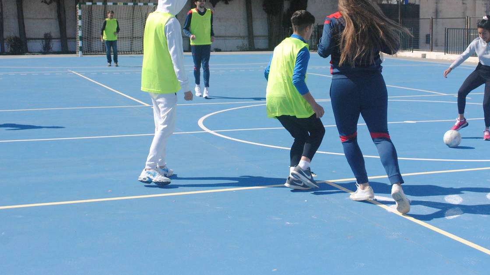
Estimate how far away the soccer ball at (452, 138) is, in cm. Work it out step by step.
Endpoints: (443, 138), (461, 138)
True size ≈ 23.8 cm
Size in pixels = 461 − 443 = 18 px
Focal length ≈ 590 px
Distance = focal length × true size ÷ size in pixels = 590 × 23.8 ÷ 18 = 780.1 cm
